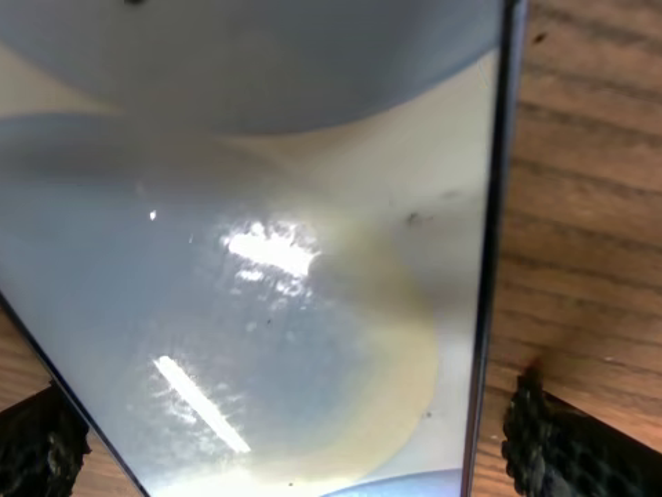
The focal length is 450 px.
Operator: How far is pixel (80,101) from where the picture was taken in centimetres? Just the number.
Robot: 5.6
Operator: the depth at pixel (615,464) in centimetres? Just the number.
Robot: 6.9
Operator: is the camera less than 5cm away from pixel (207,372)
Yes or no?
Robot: No
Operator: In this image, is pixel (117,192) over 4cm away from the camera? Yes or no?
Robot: Yes
